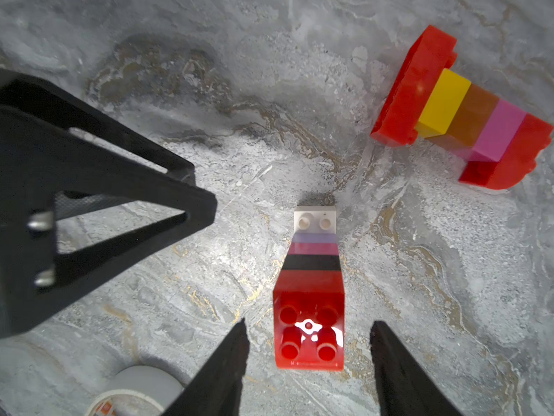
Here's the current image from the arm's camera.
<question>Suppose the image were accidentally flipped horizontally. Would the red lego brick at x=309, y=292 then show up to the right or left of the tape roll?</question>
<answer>left</answer>
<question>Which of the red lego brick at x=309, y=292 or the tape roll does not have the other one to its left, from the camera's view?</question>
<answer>the tape roll</answer>
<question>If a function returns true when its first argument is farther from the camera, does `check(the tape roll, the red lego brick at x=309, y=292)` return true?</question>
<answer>yes</answer>
